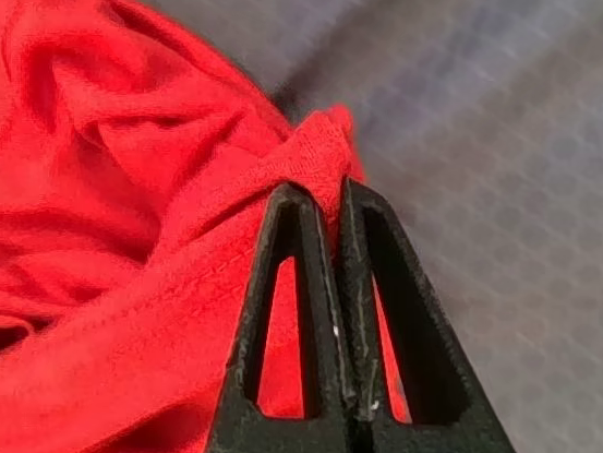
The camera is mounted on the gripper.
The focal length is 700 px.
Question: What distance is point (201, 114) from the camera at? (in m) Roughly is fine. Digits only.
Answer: 0.17

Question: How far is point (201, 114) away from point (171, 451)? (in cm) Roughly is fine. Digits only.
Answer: 9

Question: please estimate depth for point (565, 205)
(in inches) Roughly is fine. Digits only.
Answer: 7

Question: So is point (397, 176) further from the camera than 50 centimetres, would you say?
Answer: No.

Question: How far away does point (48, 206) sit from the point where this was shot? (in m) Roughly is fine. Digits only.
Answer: 0.19

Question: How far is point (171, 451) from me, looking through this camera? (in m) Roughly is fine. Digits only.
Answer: 0.19

